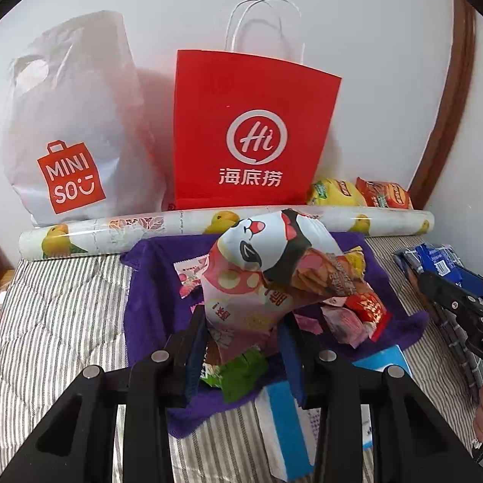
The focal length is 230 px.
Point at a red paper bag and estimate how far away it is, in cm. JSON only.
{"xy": [251, 117], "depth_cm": 27.0}
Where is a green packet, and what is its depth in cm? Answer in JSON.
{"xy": [237, 377], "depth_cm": 16.4}
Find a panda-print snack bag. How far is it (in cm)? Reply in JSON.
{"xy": [275, 263], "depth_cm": 8.8}
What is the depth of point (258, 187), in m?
0.356
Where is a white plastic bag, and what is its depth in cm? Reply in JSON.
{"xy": [69, 124], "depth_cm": 18.3}
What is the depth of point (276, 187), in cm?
36.1
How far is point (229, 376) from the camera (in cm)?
16.2
